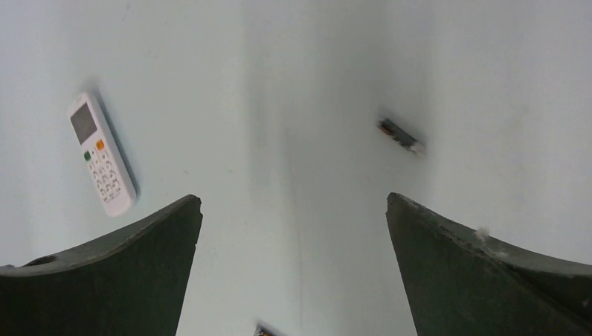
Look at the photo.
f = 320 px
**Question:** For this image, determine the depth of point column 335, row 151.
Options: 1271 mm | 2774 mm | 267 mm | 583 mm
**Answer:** 267 mm

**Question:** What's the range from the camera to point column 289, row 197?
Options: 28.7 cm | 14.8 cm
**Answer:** 28.7 cm

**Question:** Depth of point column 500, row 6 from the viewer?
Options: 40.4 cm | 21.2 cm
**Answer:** 21.2 cm

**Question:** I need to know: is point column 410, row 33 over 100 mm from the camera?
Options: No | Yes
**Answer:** Yes

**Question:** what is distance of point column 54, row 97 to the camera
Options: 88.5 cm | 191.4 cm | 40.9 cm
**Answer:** 40.9 cm

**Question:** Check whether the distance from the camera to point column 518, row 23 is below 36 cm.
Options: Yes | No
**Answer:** Yes

